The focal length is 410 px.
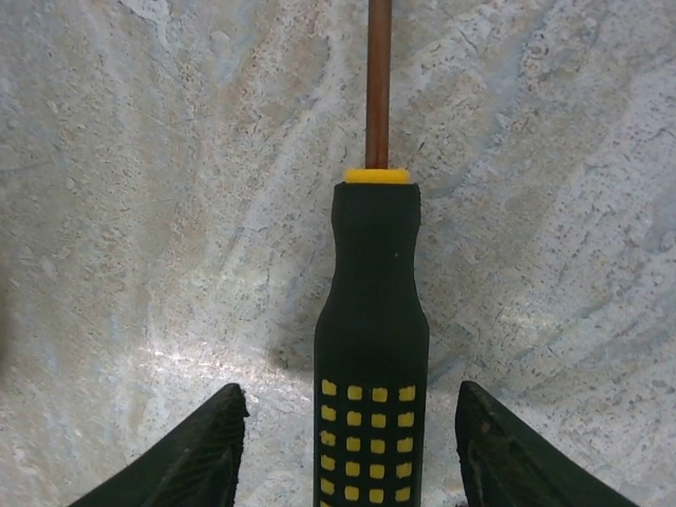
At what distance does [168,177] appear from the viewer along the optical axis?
0.105 meters

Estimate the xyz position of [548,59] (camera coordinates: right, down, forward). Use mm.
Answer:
(45, -42, 88)

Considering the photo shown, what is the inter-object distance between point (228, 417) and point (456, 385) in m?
0.058

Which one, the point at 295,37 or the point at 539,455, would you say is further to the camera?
the point at 295,37

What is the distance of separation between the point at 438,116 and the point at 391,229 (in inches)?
1.20

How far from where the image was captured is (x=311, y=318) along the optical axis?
10.9 cm

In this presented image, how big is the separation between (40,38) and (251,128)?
0.057 meters

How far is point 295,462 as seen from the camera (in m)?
0.118

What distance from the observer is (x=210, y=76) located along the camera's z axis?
0.322ft

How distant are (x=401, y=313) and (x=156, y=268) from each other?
0.067 m

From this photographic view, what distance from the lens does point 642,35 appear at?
0.280 feet

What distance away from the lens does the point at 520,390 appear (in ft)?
0.346

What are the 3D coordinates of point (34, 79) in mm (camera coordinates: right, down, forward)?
(-77, -44, 103)

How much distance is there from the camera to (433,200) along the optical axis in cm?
9.9

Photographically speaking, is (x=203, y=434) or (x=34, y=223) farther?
(x=34, y=223)

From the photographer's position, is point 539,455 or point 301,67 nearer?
point 539,455

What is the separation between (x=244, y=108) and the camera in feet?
0.324
